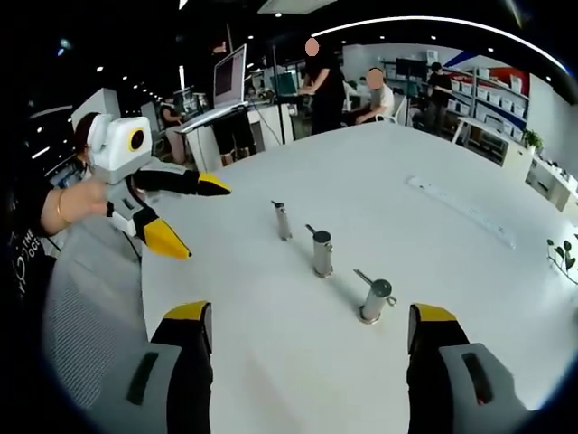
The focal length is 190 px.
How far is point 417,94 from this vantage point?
8.483ft

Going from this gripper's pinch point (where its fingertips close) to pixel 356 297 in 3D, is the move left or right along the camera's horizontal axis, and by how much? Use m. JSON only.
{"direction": "right", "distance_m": 0.061}

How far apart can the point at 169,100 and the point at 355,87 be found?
3.794 metres

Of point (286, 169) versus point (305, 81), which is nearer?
point (286, 169)

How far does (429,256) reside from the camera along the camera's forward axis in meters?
0.233

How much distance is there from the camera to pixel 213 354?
0.528 ft

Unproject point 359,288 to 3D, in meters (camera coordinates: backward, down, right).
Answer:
(-0.216, 0.082, 0.072)

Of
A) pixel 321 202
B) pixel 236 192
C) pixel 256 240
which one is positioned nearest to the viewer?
pixel 256 240

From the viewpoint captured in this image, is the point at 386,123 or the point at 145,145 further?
the point at 386,123

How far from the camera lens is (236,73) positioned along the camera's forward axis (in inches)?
21.17

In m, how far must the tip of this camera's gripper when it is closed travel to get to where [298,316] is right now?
0.086

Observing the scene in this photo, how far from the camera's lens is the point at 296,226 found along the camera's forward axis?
313mm

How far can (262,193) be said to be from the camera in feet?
1.333

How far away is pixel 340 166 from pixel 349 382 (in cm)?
45.0

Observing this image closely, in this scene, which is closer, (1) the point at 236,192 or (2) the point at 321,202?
(2) the point at 321,202

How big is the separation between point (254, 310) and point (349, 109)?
3.765m

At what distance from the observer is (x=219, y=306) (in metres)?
0.211

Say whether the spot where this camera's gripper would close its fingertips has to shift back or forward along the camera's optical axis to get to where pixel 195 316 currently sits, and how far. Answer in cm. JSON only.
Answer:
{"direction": "back", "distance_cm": 4.3}

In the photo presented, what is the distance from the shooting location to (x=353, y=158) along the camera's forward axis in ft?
1.646

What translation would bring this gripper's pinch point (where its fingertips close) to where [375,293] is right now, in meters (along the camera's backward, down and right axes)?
(-0.021, 0.000, 0.059)

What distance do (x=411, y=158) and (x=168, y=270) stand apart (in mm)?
668

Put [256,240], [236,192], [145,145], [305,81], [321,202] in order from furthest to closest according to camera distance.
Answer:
[305,81], [236,192], [321,202], [256,240], [145,145]

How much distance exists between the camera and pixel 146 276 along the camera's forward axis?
250 mm

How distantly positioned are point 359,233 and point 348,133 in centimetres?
58.2

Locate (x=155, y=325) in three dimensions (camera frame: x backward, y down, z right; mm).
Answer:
(-182, 147, -207)

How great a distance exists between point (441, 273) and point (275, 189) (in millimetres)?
354

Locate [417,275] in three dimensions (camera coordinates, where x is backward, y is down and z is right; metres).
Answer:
(-0.215, 0.072, 0.156)
